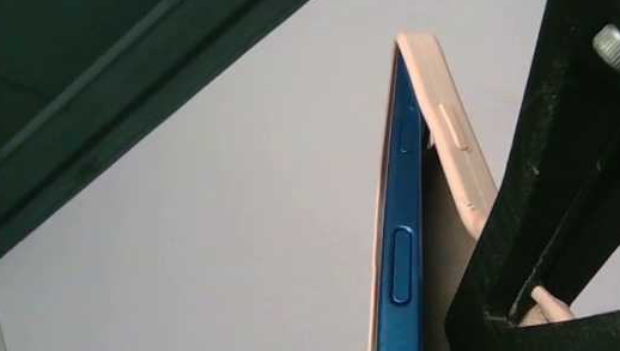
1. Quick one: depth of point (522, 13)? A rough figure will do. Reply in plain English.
Its depth is about 47 centimeters.
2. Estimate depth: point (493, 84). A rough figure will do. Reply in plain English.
The camera is 47 centimeters from point (493, 84).
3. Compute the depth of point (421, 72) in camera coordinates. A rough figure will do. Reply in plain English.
It's roughly 13 centimeters from the lens.
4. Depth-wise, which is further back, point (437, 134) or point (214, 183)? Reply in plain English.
Point (214, 183) is farther.
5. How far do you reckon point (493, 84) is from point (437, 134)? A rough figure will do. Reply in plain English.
Around 39 centimeters.
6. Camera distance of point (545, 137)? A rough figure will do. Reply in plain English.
The camera is 7 centimeters from point (545, 137).
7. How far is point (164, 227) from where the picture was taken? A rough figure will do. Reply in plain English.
The camera is 61 centimeters from point (164, 227).
